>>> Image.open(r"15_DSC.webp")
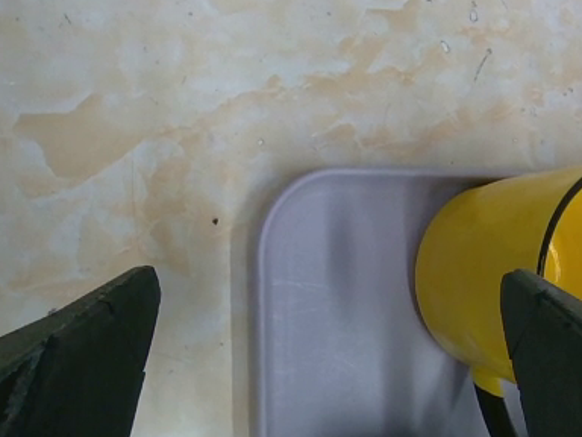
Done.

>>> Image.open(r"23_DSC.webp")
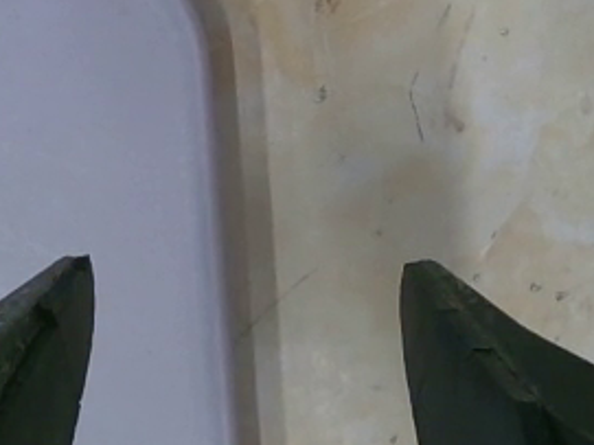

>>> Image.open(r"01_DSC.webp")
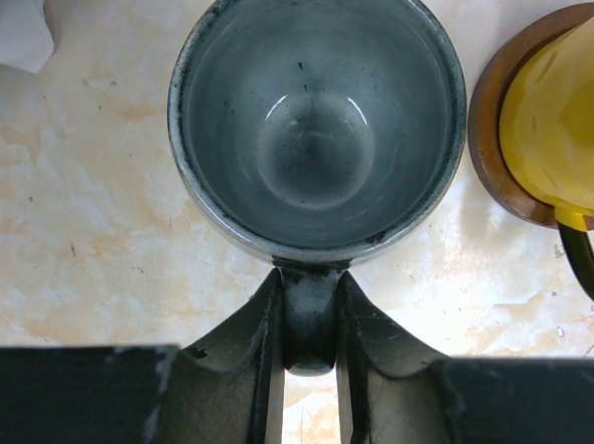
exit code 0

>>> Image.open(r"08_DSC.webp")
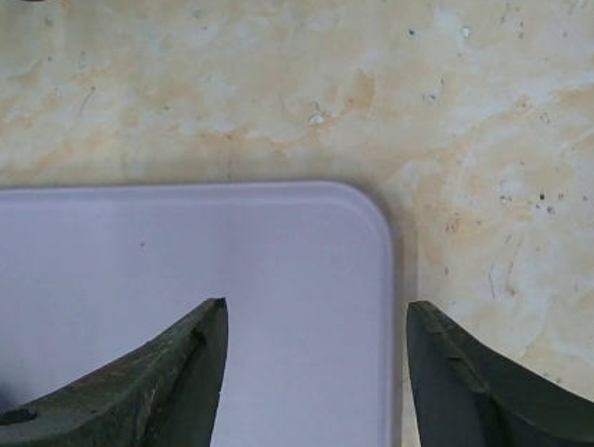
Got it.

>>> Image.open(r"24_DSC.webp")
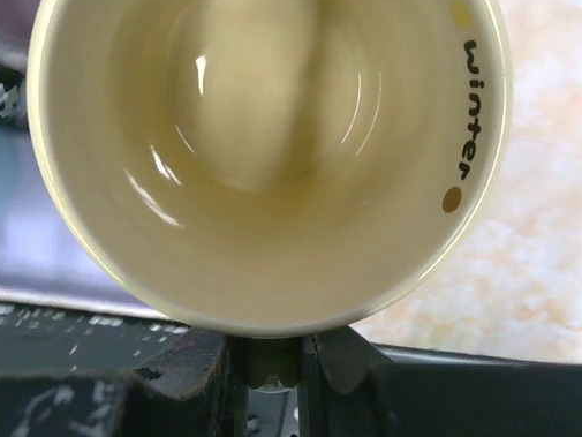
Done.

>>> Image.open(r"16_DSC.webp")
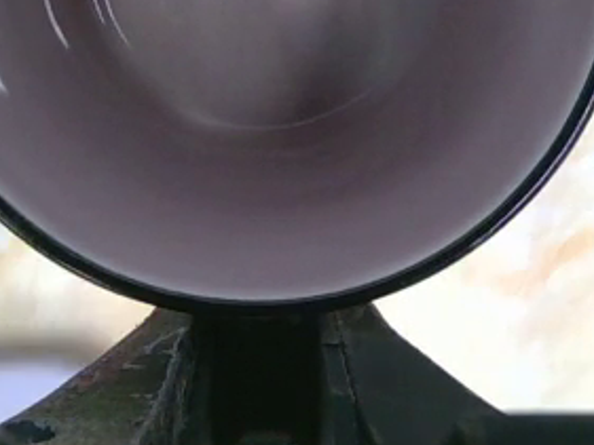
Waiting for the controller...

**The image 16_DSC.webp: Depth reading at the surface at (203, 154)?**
12 centimeters from the camera.

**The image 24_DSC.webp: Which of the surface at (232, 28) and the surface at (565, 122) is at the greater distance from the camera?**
The surface at (565, 122) lies farther out.

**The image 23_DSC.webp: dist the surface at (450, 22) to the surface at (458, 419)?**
Straight line: 10 centimeters.

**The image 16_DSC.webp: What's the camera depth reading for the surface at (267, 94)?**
It's roughly 13 centimeters from the lens.

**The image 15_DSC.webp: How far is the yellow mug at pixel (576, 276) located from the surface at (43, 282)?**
That's roughly 22 centimeters.

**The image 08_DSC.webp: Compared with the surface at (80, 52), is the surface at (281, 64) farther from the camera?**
No.

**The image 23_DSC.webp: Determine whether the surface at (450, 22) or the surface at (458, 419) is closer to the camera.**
It's the surface at (458, 419).

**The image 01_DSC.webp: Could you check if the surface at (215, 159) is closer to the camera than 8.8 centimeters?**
No.

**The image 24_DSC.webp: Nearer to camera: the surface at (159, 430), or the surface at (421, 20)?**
The surface at (159, 430) is closer.

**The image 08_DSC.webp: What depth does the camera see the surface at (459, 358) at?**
It's 10 centimeters away.

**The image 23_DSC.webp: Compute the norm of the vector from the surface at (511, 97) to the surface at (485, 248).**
Straight line: 3 centimeters.

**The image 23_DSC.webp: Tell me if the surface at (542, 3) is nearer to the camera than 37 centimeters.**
Yes.

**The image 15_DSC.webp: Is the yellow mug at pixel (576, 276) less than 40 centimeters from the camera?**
Yes.

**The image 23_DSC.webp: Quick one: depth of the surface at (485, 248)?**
Somewhere near 19 centimeters.

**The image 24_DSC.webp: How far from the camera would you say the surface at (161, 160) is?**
Estimated at 13 centimeters.

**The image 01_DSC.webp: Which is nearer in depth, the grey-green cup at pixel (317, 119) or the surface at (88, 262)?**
The grey-green cup at pixel (317, 119) is closer to the camera.

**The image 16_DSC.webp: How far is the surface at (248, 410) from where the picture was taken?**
12 centimeters.

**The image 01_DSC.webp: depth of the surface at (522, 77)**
The camera is 17 centimeters from the surface at (522, 77).

